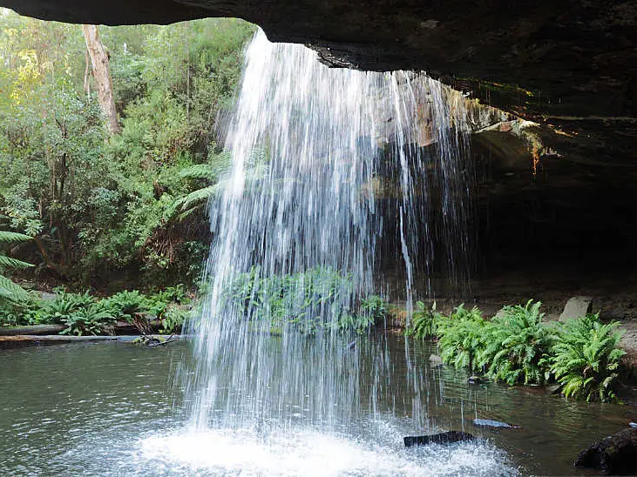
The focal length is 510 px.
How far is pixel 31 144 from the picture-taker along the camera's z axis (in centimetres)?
1630

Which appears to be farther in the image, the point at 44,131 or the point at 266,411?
the point at 44,131

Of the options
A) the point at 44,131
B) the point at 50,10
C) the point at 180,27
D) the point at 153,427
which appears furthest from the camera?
the point at 180,27

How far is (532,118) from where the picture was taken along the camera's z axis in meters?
5.99

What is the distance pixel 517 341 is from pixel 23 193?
49.0 ft

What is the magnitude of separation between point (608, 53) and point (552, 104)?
128 cm

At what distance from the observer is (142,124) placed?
1900 centimetres

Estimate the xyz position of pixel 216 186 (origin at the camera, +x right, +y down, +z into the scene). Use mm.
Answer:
(-3243, -1648, 16058)

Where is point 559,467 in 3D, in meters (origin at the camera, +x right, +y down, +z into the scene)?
(2.22, 2.12, 4.69)

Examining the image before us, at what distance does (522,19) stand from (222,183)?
44.5 feet

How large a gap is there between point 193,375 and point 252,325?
210 inches

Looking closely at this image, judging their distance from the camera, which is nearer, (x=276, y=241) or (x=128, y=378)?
(x=128, y=378)

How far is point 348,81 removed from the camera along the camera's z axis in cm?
1189

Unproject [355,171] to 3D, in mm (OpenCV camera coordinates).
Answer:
(951, -1715, 12871)

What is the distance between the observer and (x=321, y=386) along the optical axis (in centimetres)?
796

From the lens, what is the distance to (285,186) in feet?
49.4

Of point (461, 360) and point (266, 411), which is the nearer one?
point (266, 411)

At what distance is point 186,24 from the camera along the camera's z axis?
19584mm

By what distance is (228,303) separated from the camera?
50.0ft

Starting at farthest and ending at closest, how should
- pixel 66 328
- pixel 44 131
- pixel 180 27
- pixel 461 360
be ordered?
pixel 180 27, pixel 44 131, pixel 66 328, pixel 461 360

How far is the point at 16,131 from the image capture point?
16.4 m

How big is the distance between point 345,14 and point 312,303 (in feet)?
38.3

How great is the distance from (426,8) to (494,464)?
4055 millimetres
